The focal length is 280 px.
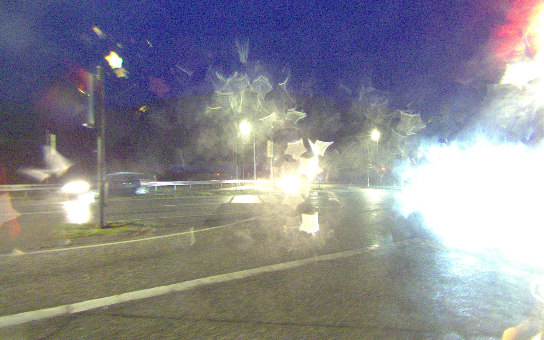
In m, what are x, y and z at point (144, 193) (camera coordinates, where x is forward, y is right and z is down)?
(14.60, -6.80, 1.10)

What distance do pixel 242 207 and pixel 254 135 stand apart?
406 inches

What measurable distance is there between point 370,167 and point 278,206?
26760 mm

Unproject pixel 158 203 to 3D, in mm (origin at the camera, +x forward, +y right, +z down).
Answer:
(11347, -4709, 1220)

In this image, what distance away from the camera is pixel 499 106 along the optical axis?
17.2 metres

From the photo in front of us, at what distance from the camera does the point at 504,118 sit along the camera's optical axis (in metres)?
17.1

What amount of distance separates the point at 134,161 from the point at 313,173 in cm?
1642

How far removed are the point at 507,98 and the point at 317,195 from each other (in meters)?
14.8

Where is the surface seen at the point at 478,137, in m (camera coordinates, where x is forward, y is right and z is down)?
(18.12, 13.32, -2.15)

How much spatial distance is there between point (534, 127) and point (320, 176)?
14741mm

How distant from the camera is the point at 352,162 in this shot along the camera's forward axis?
35709 millimetres

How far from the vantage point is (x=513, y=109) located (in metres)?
16.7

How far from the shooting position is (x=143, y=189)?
17.3 meters

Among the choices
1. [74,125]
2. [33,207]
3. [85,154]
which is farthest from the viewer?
[85,154]

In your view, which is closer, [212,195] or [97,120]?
[97,120]

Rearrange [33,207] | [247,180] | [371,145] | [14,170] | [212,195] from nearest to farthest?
[33,207] → [212,195] → [14,170] → [371,145] → [247,180]

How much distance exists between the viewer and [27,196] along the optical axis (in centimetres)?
1479

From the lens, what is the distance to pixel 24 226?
5980 mm

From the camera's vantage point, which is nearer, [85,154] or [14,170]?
[14,170]

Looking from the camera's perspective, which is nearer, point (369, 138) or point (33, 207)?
point (33, 207)

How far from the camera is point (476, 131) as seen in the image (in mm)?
17949

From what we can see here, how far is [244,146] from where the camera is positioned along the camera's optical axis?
65.7ft

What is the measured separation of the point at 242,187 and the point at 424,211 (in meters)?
12.5
